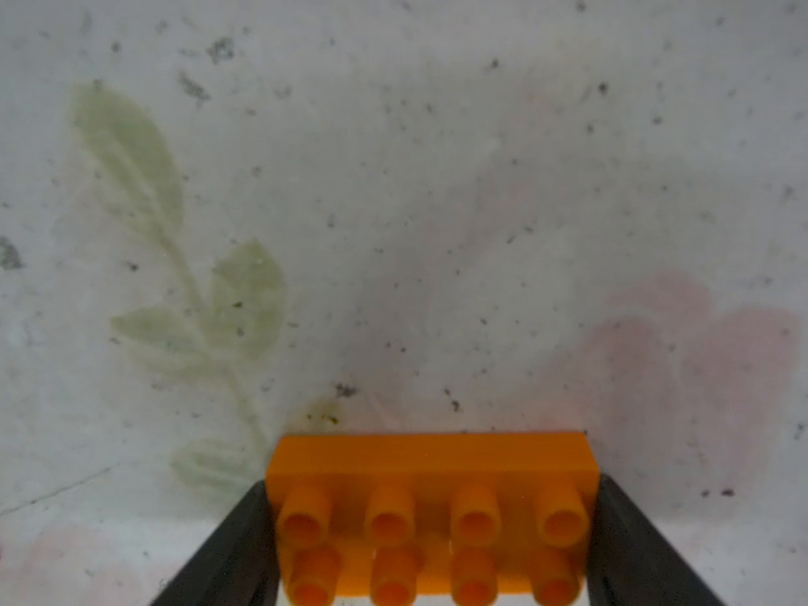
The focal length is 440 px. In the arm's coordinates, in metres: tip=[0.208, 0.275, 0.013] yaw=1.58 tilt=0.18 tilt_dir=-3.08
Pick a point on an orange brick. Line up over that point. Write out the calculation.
Orange brick: at (404, 514)
Going straight down, the gripper lands at: (429, 502)
Gap right in the picture ≈ -0.005 m
Gap up in the picture ≈ 0.009 m, after correcting for the viewing angle (in raw pixels, the point is below the landing spot)
Picture right, in the arm's axes = (cos(yaw), sin(yaw)) = (cos(1.58), sin(1.58)) = (-0.009, 1.000)
Picture up, in the arm's axes = (-sin(yaw), cos(yaw)) = (-1.000, -0.009)
Move = gap right * picture right + gap up * picture up = -0.005 * (-0.009, 1.000) + 0.009 * (-1.000, -0.009) = (-0.009, -0.005) m
Goal = tip + move = (0.208, 0.275) + (-0.009, -0.005) = (0.199, 0.270) m
Distance to move = sqrt((-0.009)^2 + (-0.005)^2) = 0.010 m
Already lined up (within 0.02 m)? 0.010 < 0.02, so yes
